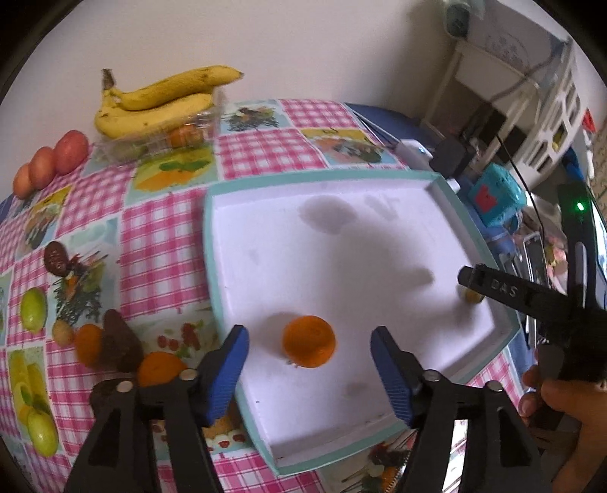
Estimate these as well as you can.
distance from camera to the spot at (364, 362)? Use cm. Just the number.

16.9

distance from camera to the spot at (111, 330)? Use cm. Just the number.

12.3

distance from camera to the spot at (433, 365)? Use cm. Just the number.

17.6

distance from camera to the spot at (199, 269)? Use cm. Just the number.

18.6

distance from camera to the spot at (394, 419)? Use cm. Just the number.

14.3

